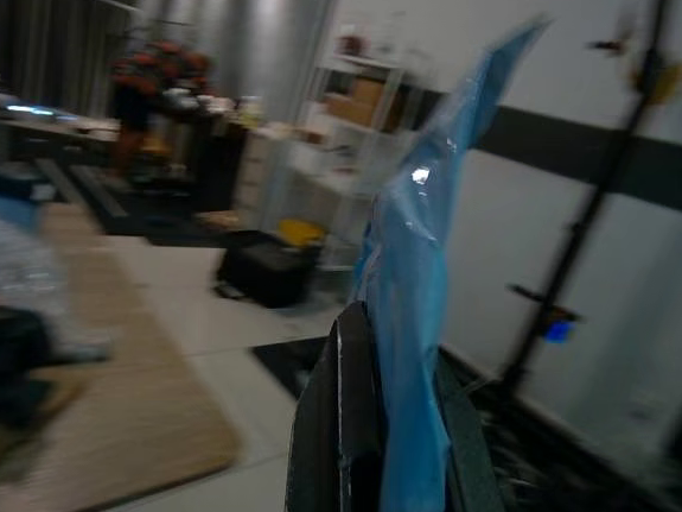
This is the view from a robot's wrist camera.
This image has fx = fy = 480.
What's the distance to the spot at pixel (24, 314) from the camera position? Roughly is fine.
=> ~0.39 m.
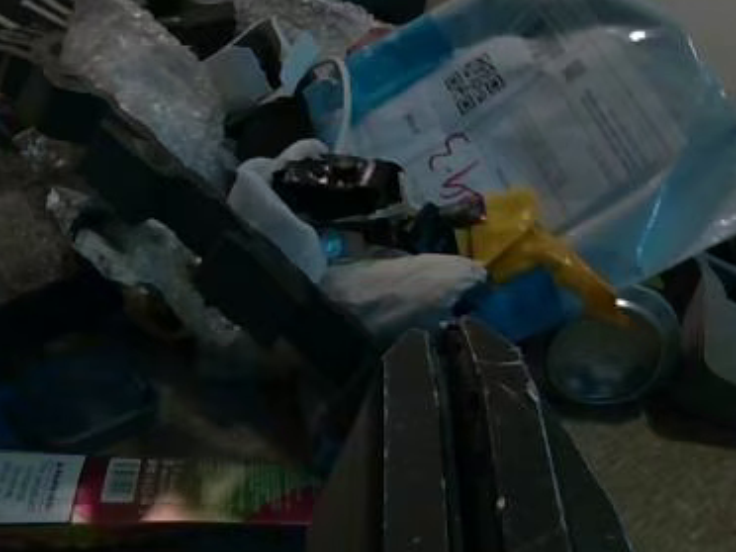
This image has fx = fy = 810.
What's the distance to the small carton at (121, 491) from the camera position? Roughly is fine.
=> ~0.24 m.
